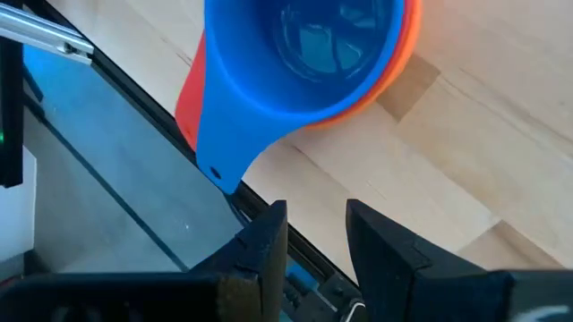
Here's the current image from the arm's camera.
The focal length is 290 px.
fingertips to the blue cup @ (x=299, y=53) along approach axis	7 centimeters
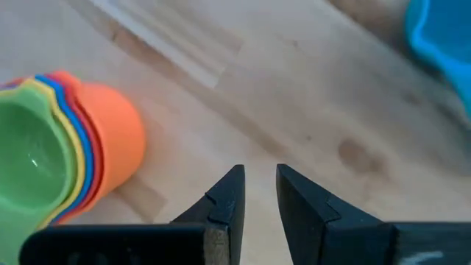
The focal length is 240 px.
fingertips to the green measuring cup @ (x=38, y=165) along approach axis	4 centimeters
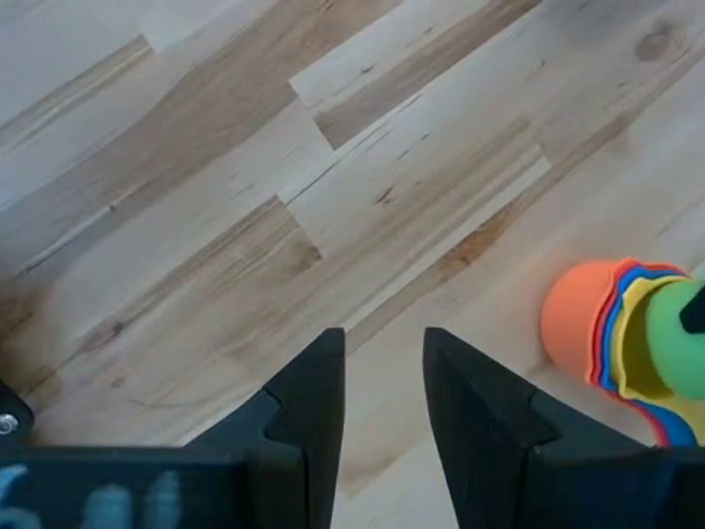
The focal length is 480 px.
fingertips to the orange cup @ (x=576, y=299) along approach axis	16 centimeters
